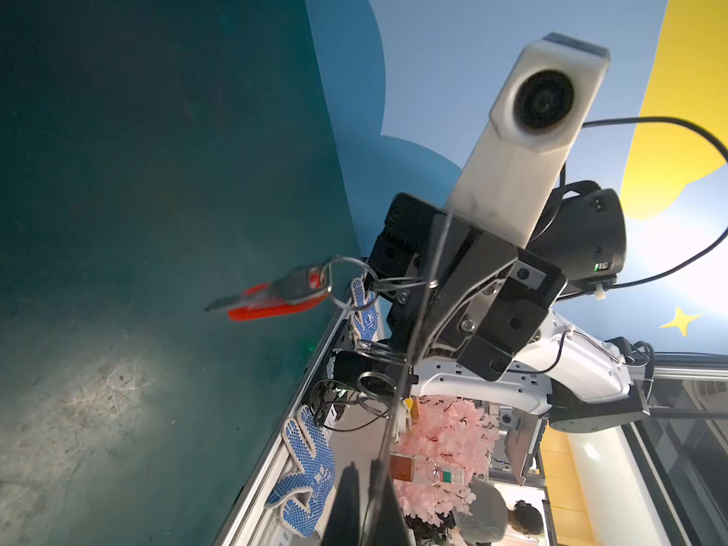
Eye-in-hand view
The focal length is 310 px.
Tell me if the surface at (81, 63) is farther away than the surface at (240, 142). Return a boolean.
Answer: false
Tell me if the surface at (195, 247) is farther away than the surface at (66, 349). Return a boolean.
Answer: true
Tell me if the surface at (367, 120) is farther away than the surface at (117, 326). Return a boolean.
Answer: true
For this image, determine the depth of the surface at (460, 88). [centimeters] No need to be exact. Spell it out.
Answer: fifty-five centimetres
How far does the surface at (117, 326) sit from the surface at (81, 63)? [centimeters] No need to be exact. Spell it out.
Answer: sixteen centimetres
